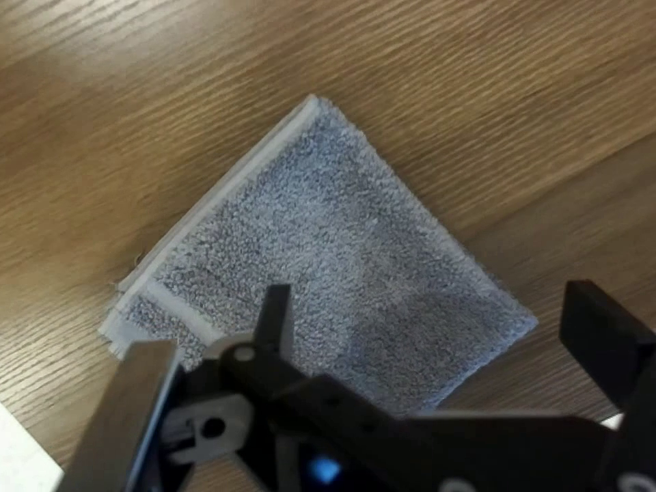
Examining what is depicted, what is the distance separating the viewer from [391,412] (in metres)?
0.27

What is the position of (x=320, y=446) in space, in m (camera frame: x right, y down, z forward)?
(-0.001, 0.034, 0.085)

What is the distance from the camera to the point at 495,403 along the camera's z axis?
29.5 centimetres

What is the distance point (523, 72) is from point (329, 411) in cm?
21.4

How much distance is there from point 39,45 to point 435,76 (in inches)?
7.29

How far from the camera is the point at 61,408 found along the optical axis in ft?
0.96

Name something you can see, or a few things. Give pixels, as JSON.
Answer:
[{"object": "flat woven band", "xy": [183, 313]}]

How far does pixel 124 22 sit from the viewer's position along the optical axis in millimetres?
233

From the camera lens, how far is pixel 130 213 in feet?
0.85

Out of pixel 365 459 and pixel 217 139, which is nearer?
pixel 365 459

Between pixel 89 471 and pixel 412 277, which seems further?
pixel 412 277

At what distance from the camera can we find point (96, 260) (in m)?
0.27

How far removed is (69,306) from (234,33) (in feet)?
0.55

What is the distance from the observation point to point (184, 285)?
25.1 centimetres

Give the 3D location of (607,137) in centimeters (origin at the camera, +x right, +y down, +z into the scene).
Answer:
(14.3, -5.6, 25.2)

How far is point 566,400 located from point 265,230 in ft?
0.69

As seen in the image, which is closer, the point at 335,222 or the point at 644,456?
the point at 644,456

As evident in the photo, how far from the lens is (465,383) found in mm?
292
